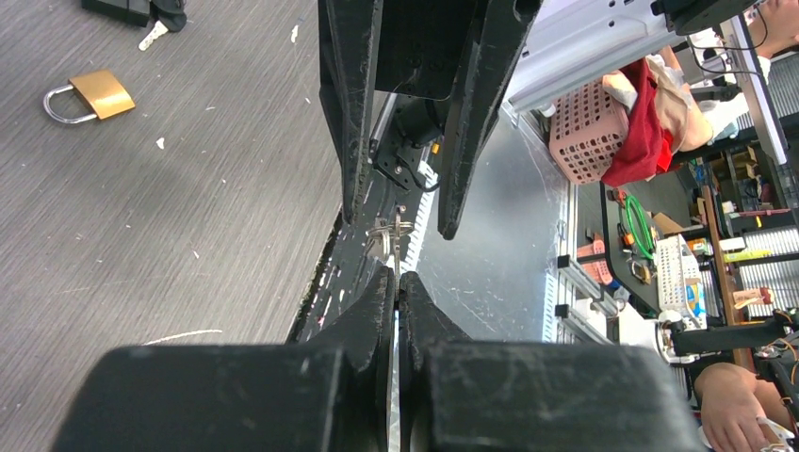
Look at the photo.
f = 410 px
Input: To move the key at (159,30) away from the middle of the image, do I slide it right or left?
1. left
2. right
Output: 1
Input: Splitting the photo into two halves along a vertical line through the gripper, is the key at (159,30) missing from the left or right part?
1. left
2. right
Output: 2
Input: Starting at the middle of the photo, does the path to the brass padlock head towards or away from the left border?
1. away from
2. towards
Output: 2
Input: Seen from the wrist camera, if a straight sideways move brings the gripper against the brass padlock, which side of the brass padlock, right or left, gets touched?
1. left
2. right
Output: 2
